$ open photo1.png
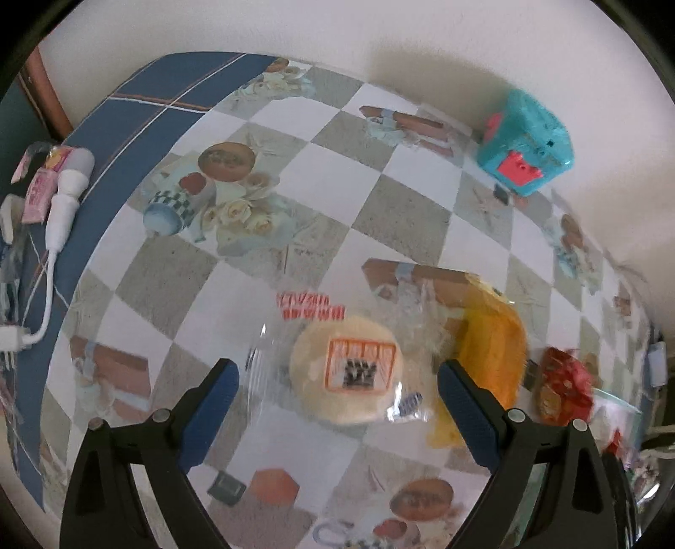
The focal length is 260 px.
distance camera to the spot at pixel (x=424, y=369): 16 cm
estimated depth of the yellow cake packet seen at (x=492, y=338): 13 cm
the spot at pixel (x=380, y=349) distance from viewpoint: 11 cm
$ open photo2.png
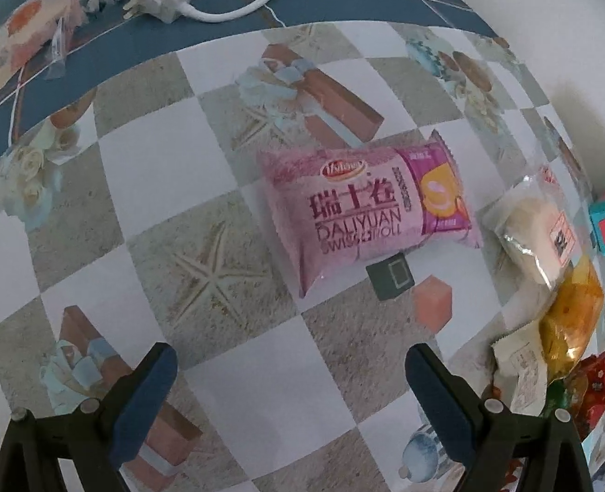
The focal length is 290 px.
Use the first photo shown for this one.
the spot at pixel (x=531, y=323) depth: 18 cm
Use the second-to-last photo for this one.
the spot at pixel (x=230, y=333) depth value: 15 cm
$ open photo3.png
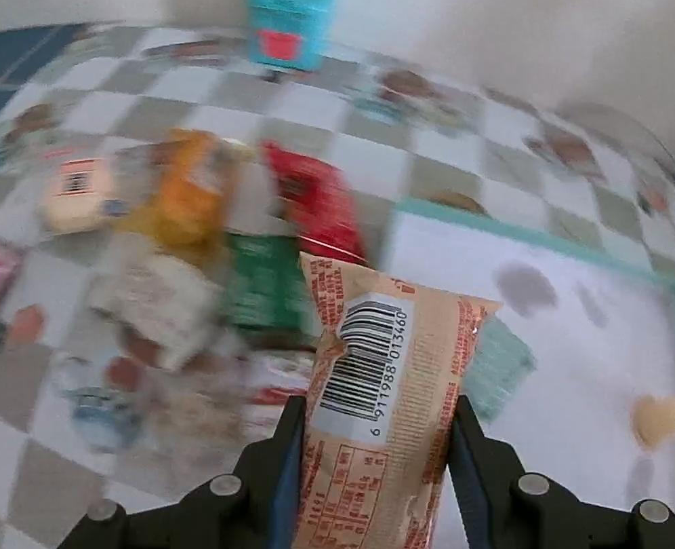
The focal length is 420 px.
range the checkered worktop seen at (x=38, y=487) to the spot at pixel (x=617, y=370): 42 cm
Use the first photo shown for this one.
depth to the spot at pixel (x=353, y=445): 14 cm
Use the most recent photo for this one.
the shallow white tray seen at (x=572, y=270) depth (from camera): 30 cm
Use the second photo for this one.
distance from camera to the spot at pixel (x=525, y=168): 19 cm
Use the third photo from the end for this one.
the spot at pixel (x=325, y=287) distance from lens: 16 cm
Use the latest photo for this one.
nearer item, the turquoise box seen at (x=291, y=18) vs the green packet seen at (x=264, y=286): the green packet
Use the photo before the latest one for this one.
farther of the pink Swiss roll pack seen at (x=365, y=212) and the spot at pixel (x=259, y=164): the spot at pixel (x=259, y=164)
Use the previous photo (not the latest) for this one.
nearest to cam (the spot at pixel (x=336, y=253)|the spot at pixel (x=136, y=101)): the spot at pixel (x=336, y=253)
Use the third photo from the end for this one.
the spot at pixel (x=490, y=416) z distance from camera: 7 cm
